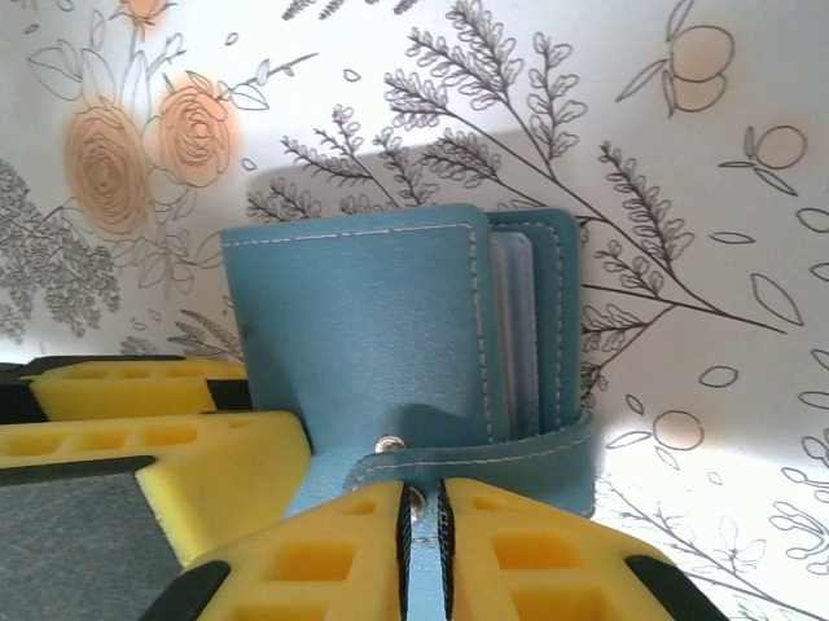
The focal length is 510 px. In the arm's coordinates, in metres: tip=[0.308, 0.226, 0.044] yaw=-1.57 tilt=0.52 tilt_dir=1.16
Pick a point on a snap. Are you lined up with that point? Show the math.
Snap: pixel (384, 445)
Going straight down, the gripper lands at: (438, 485)
Error right in the picture ~ -0.017 m
Error up in the picture ~ 0.002 m
Picture right, in the arm's axes = (cos(yaw), sin(yaw)) = (cos(-1.57), sin(-1.57)) = (0.001, -1.000)
Picture up, in the arm's axes = (-sin(yaw), cos(yaw)) = (1.000, 0.001)
Move = error right * picture right + error up * picture up = -0.017 * (0.001, -1.000) + 0.002 * (1.000, 0.001) = (0.002, 0.017) m
New position = tip + move = (0.308, 0.226) + (0.002, 0.017) = (0.310, 0.243) m
Distance to move = sqrt(0.002**2 + 0.017**2) = 0.017 m
Lined up (within 0.02 m)? 0.017 < 0.02, so yes
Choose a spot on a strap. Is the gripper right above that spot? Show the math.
Strap: pixel (518, 453)
Going straight down, the gripper lands at: (438, 485)
Error right in the picture ~ 0.014 m
Error up in the picture ~ 0.007 m
Picture right, in the arm's axes = (cos(yaw), sin(yaw)) = (cos(-1.57), sin(-1.57)) = (0.001, -1.000)
Picture up, in the arm's axes = (-sin(yaw), cos(yaw)) = (1.000, 0.001)
Move = error right * picture right + error up * picture up = 0.014 * (0.001, -1.000) + 0.007 * (1.000, 0.001) = (0.007, -0.014) m
New position = tip + move = (0.308, 0.226) + (0.007, -0.014) = (0.315, 0.212) m
Distance to move = sqrt(0.007**2 + (-0.014)**2) = 0.016 m
Lined up (within 0.02 m)? 0.016 < 0.02, so yes
